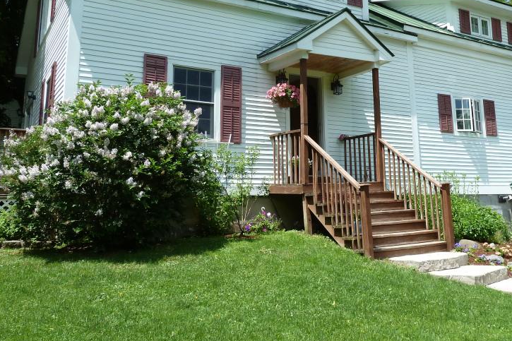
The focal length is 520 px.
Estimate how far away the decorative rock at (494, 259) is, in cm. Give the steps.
Opposite edges: (482, 258), (504, 260)
Physical size: about 33.5 cm
Size in the image = sqrt((504 - 482)^2 + (260 - 258)^2) = 22 px
Distance = focal length * physical size / size in the image = 520 * 33.5 / 22 = 791.8 cm
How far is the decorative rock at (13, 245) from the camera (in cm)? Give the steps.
Opposite edges: (1, 244), (22, 244)
Physical size: about 31.8 cm
Size in the image = 22 - 1 = 21 px
Distance = focal length * physical size / size in the image = 520 * 31.8 / 21 = 787.4 cm
